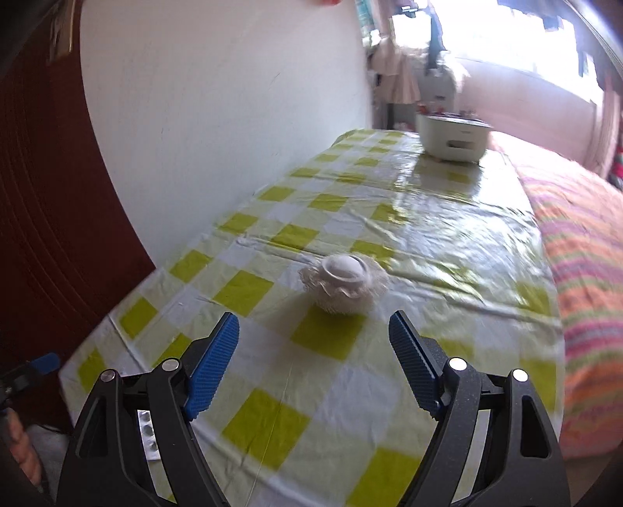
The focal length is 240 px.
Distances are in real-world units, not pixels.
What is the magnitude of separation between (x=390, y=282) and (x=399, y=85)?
160.9 centimetres

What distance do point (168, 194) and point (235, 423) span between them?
1.661 feet

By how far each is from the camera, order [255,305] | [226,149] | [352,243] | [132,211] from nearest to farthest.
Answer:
1. [255,305]
2. [352,243]
3. [132,211]
4. [226,149]

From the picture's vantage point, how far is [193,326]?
236mm

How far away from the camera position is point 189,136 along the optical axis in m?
0.47

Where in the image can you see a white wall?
[218, 117]

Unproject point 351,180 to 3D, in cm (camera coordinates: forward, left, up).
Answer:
(46.7, -7.7, 15.2)

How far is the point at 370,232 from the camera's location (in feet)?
1.07

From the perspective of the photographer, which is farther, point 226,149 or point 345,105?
point 345,105

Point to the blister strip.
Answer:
(149,437)

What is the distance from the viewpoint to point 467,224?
311mm

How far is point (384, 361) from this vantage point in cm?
18.4

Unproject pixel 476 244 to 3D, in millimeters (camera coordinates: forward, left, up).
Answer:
(277, -226, 16)

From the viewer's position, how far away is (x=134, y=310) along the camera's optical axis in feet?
0.86

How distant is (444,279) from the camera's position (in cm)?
24.3

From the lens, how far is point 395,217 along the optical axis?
347 mm

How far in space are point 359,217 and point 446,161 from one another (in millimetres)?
368

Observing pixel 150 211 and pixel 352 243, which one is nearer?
pixel 352 243

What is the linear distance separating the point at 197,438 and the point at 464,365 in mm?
203
